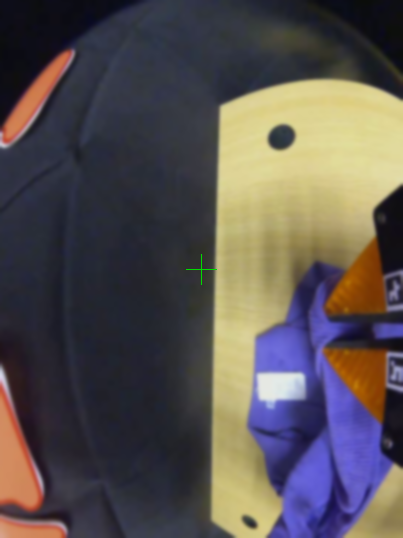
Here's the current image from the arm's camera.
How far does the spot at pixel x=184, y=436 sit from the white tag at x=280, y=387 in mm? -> 204 mm
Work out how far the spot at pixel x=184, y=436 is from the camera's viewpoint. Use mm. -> 319 mm
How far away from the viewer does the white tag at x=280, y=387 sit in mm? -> 307 mm
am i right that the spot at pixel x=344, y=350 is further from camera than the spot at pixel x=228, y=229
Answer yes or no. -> no
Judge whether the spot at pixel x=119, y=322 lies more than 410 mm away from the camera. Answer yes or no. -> no
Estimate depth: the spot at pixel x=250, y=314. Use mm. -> 373 mm
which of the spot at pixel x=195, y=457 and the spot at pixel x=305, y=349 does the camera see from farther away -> the spot at pixel x=195, y=457
